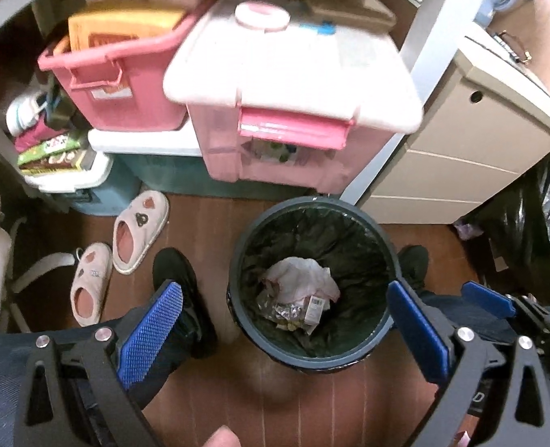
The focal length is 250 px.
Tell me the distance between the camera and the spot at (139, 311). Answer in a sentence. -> In camera coordinates, the spot at (139, 311) has a depth of 3.3 in.
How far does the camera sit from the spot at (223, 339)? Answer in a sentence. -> The spot at (223, 339) is at a depth of 23.0 in.
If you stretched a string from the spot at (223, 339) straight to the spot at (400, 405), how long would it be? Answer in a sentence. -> The distance of the spot at (223, 339) from the spot at (400, 405) is about 22.0 in.
